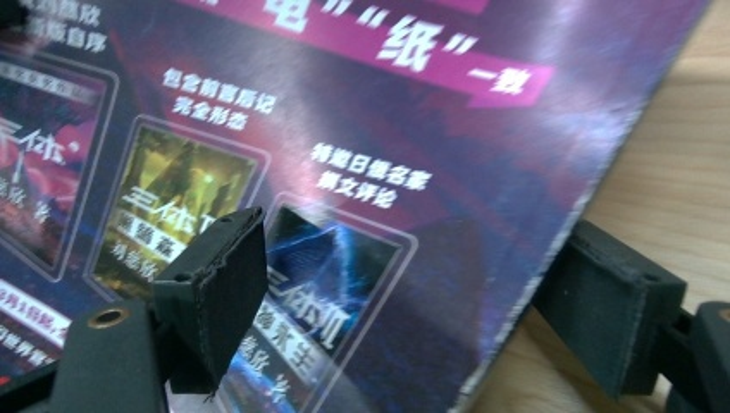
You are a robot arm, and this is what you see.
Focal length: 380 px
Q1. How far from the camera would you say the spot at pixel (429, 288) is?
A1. 3.2 inches

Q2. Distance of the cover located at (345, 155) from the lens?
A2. 3.7 inches

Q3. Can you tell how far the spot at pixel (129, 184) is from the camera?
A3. 4.8 inches

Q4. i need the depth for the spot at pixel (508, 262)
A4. 3.2 inches

